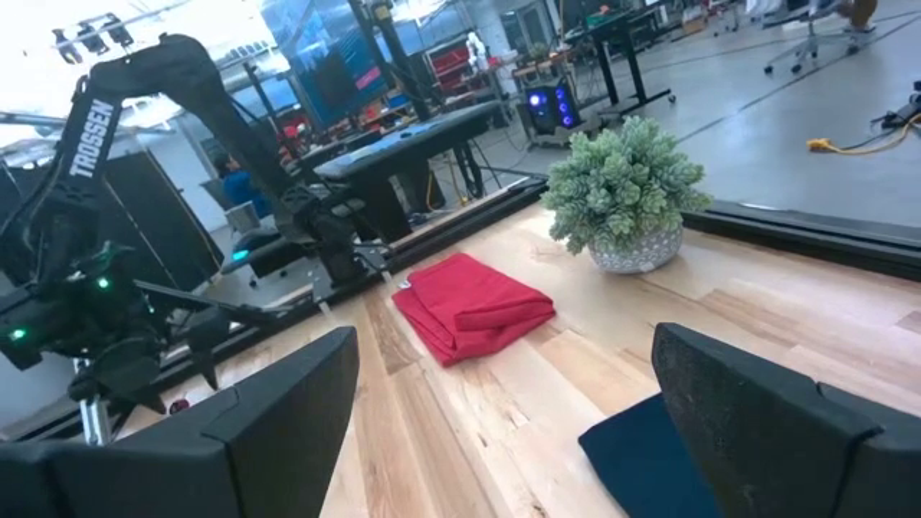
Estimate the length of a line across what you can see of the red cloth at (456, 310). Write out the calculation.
Physical span ≈ 12.3 cm
Edge pixels: (419, 334), (509, 277)
Span in the image = √((509 - 419)² + (334 - 277)²) = 107 px
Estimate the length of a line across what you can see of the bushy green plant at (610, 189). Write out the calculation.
Physical span ≈ 12.8 cm
Edge pixels: (551, 209), (691, 163)
Span in the image = √((691 - 551)² + (209 - 163)²) = 147 px
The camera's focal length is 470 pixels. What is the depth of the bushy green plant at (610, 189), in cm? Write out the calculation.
Distance from the camera = focal length × physical span / span in the image = 470 × 12.8 / 147 = 40.9 cm
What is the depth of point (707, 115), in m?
3.440
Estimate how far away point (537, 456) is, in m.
0.315
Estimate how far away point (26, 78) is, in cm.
374.9
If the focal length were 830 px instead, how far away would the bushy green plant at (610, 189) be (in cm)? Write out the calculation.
Distance from the camera = focal length × physical span / span in the image = 830 × 12.8 / 147 = 72.3 cm
